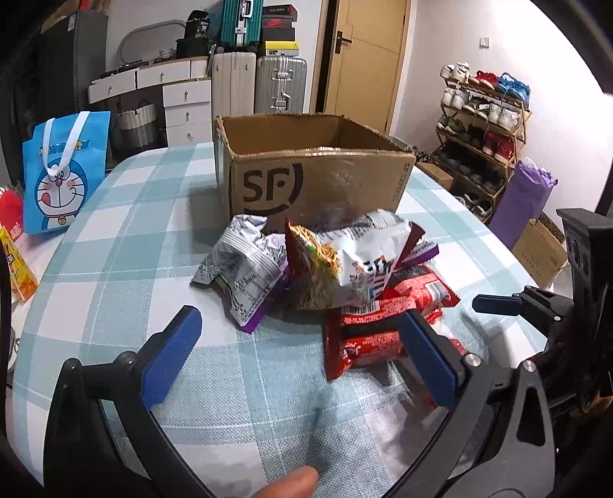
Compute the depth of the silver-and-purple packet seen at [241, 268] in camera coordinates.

0.233 m

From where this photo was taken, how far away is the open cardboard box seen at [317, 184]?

0.293 m

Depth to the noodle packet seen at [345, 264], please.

0.195 m

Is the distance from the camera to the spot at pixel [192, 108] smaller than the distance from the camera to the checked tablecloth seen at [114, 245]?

nope

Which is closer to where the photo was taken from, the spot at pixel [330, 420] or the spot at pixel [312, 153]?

the spot at pixel [330, 420]

